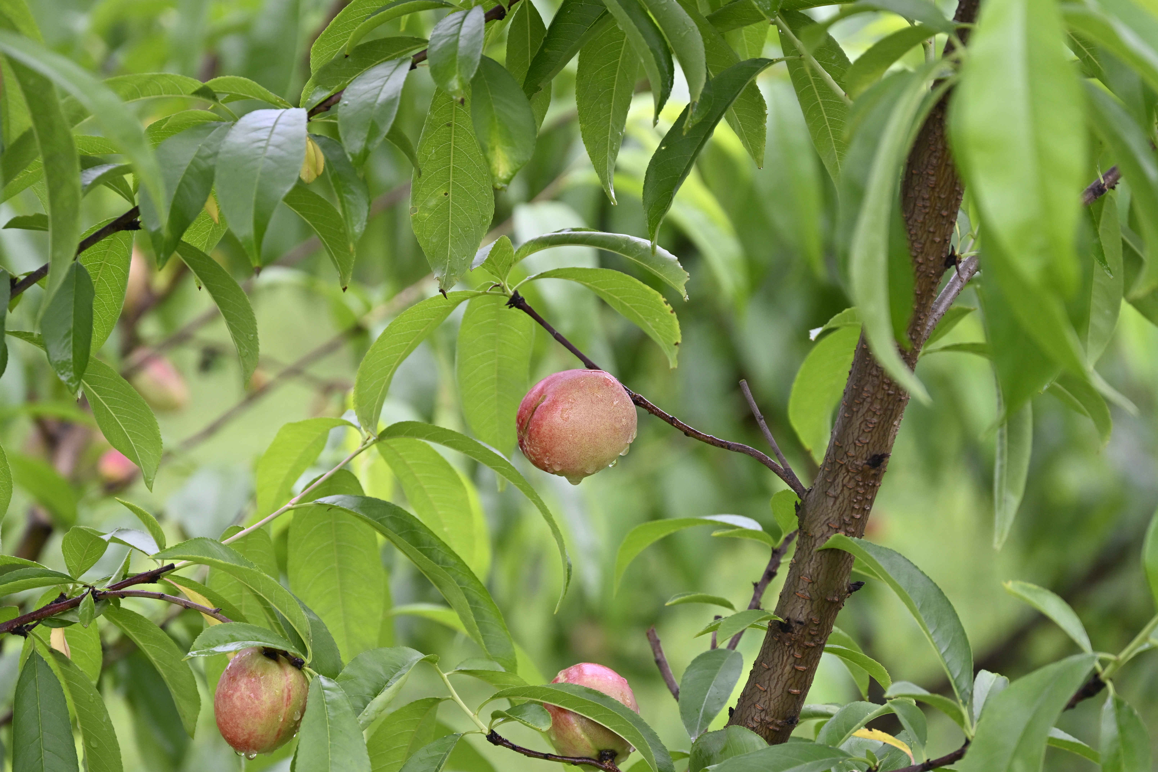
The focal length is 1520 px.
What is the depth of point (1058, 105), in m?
0.396
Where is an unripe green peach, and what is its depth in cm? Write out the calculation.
Location: (576, 423)
Endpoints: (519, 442), (634, 405)
Apparent size = sqrt((634 - 519)^2 + (442 - 405)^2) = 121 px
True size ≈ 4.8 cm
Distance = focal length * true size / apparent size = 1520 * 4.8 / 121 = 60.3 cm
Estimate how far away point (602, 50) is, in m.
0.580
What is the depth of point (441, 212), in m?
0.569
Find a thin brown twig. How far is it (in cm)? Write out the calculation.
Location: (656, 410)
Endpoints: (507, 303), (801, 493)
Apparent size = sqrt((801 - 507)^2 + (493 - 303)^2) = 350 px
True size ≈ 14.1 cm
Distance = focal length * true size / apparent size = 1520 * 14.1 / 350 = 61.2 cm
